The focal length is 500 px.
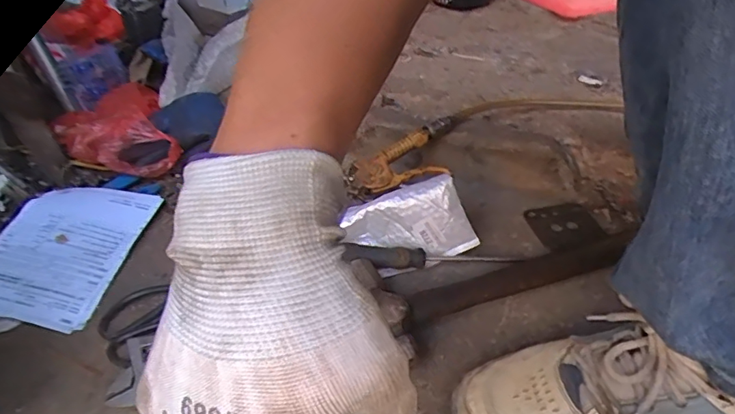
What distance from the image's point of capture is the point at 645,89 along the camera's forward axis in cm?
23.8

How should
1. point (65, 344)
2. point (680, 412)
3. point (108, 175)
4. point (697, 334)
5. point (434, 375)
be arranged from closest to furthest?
point (697, 334), point (680, 412), point (434, 375), point (65, 344), point (108, 175)

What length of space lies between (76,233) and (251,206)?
0.551m

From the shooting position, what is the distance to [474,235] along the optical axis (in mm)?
594

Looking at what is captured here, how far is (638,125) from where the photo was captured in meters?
0.257

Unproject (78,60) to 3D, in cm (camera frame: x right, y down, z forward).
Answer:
(-44.1, -22.4, 77.1)

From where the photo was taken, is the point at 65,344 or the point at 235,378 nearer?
the point at 235,378

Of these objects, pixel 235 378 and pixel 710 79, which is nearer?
pixel 235 378

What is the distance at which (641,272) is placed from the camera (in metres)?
0.277

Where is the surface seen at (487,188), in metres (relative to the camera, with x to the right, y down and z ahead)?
(0.166, -0.025, 0.697)

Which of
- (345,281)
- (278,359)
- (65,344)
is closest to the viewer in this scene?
(278,359)

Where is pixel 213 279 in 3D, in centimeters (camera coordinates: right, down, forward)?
(-5.2, 2.4, 17.1)

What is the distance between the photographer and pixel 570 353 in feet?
1.380

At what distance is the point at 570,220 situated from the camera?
2.095 feet

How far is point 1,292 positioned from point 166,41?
478 millimetres

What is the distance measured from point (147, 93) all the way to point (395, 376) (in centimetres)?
73.6

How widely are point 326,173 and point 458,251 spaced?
0.420m

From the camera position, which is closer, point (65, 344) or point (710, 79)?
point (710, 79)

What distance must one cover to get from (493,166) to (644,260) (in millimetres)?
428

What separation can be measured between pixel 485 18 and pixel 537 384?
905 millimetres

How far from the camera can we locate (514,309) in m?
0.533

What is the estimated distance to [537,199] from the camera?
67.7 centimetres

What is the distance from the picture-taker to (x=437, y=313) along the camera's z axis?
20.03 inches
